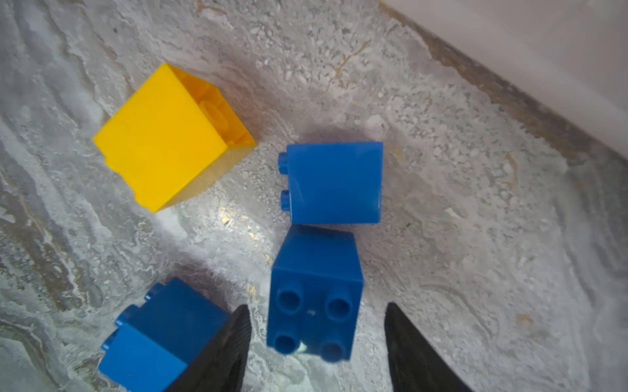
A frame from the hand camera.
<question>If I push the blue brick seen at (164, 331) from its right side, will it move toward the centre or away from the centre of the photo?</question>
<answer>Away from the centre.</answer>
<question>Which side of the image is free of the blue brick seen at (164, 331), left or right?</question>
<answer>Right.</answer>
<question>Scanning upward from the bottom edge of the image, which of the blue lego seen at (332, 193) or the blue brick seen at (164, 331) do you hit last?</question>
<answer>The blue lego.</answer>
